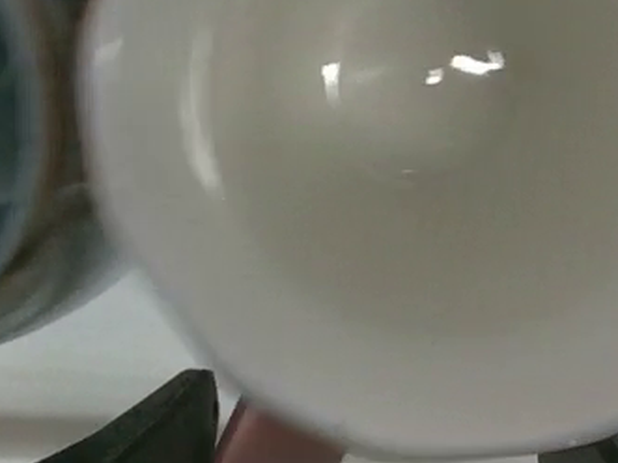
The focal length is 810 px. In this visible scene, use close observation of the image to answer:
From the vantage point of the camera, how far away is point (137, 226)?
3.74 inches

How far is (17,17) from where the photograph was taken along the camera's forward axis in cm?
11.4

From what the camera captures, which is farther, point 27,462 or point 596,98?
point 27,462

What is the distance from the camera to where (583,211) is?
0.336ft

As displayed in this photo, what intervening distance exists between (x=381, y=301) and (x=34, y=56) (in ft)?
0.190

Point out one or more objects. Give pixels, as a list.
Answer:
- pink cup [473,122]

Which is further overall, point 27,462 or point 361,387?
point 27,462

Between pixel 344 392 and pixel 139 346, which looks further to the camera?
pixel 139 346

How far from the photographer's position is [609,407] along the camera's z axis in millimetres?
90

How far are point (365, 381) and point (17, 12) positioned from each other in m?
0.068

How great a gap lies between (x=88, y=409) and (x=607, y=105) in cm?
16.3

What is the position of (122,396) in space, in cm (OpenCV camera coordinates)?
(-4.9, 4.4, 21.5)

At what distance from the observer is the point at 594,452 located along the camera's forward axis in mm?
101

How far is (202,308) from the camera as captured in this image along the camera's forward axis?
9.4 centimetres

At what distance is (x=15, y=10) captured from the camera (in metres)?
0.114

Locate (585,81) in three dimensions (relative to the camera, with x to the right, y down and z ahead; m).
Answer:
(0.036, -0.020, 0.104)

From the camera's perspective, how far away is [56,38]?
120 millimetres
